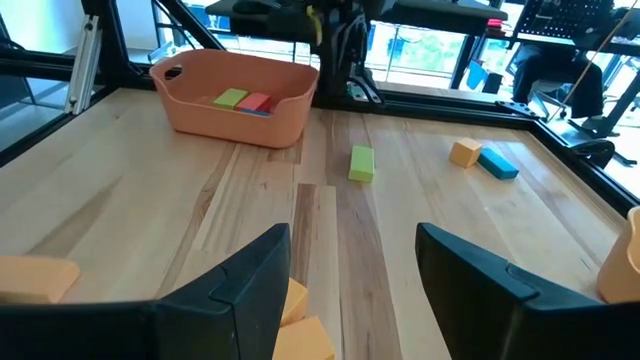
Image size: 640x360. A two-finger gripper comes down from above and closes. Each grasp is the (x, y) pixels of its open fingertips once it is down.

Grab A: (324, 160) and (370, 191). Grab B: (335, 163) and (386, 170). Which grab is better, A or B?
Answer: B

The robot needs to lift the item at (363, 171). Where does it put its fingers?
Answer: [[341, 163], [380, 169]]

